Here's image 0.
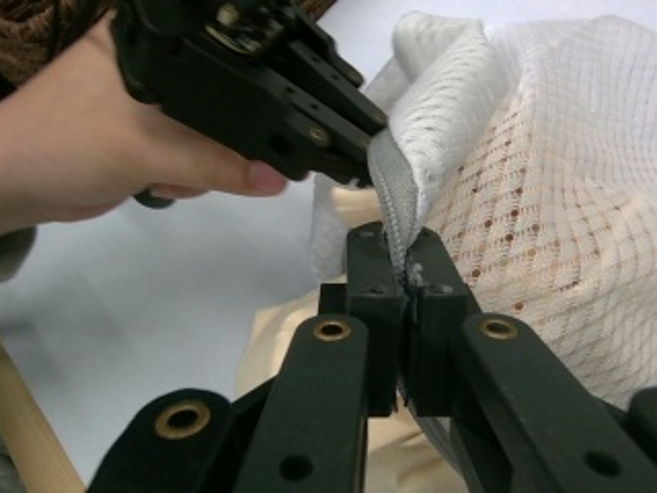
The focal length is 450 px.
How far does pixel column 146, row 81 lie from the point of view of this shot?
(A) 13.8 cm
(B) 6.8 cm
A
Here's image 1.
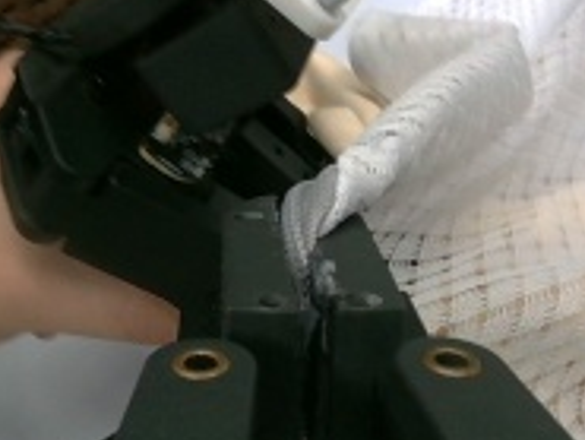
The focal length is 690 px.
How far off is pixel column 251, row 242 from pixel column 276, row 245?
0.4 cm
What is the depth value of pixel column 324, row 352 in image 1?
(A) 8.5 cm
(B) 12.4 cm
A
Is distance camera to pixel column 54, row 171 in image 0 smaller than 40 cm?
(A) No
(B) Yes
B
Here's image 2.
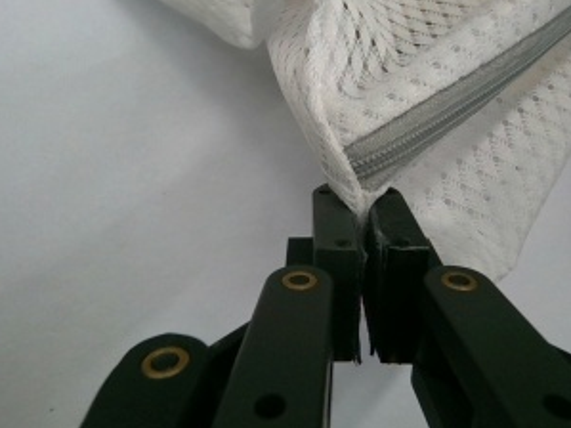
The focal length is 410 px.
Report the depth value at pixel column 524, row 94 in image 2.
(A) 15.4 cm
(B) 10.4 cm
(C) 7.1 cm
A
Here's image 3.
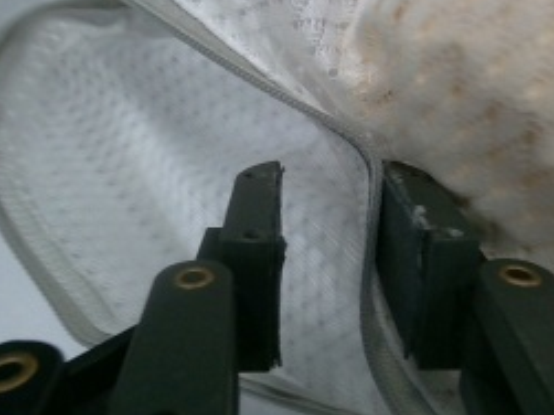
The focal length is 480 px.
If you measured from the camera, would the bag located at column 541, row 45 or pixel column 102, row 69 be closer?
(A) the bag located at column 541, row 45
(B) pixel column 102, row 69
A
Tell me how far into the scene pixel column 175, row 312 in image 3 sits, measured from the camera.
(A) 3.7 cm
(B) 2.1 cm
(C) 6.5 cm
C
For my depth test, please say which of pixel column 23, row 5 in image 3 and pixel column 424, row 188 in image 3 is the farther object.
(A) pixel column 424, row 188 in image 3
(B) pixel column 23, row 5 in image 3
B
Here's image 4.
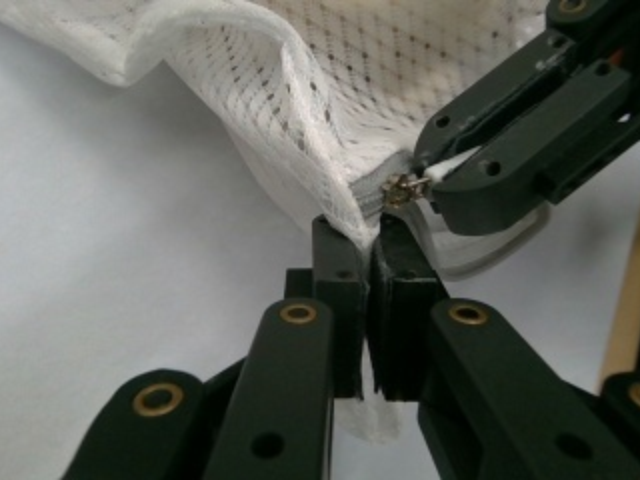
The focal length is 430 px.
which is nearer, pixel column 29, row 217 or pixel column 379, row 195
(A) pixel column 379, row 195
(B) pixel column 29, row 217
A
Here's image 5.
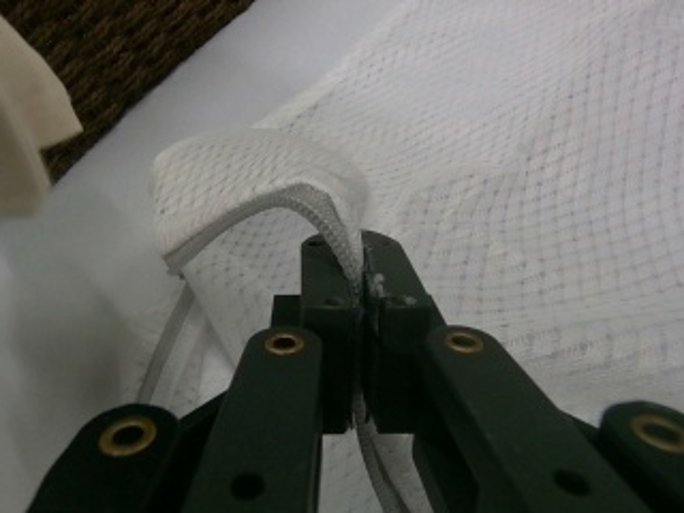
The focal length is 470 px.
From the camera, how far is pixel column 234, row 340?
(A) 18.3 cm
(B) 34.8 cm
A
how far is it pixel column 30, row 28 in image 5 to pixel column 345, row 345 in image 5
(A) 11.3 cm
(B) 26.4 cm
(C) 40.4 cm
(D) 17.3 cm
B
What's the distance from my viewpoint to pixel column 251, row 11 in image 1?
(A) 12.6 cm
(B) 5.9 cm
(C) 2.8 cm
A
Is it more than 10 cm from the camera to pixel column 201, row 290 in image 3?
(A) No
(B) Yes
A
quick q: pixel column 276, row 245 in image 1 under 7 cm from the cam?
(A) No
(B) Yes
A
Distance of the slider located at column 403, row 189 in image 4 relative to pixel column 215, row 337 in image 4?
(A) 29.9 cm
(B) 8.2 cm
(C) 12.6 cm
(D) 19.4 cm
B
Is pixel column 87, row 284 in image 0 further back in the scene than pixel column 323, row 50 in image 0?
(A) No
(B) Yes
B
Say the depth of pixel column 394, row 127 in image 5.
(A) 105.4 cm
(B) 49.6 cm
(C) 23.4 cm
C
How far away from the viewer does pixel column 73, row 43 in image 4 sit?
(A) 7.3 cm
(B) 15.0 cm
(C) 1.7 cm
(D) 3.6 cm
B
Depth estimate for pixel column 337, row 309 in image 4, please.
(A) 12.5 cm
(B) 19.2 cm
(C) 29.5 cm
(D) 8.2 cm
D
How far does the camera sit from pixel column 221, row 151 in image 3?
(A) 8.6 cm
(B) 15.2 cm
B
